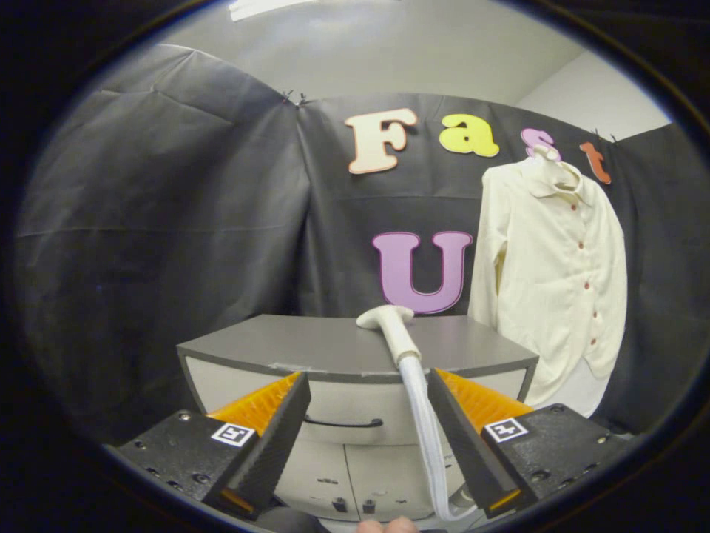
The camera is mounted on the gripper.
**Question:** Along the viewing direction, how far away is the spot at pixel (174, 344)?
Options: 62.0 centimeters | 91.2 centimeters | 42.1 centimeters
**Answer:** 42.1 centimeters

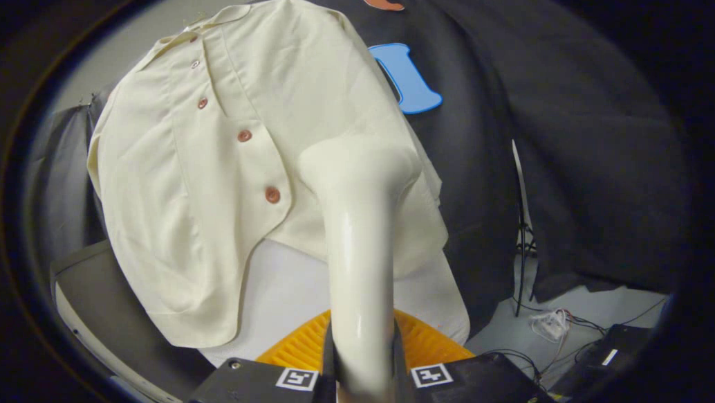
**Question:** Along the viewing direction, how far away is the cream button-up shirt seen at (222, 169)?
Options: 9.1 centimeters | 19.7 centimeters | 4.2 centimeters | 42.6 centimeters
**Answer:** 19.7 centimeters

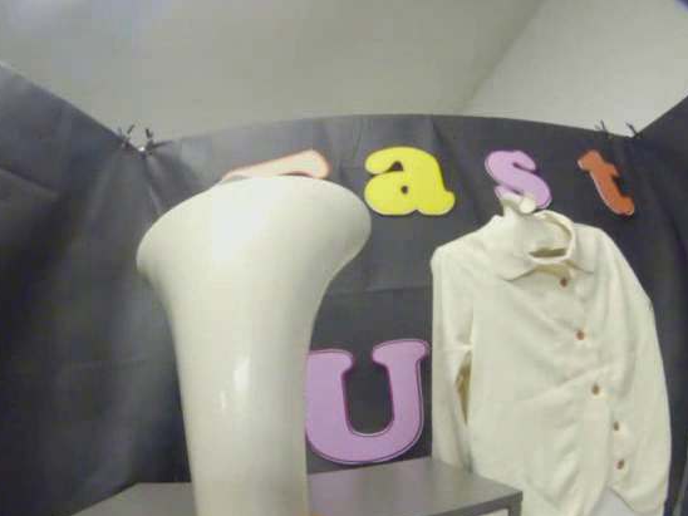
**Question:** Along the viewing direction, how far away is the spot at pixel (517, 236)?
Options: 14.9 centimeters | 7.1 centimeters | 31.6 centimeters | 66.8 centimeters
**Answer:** 66.8 centimeters

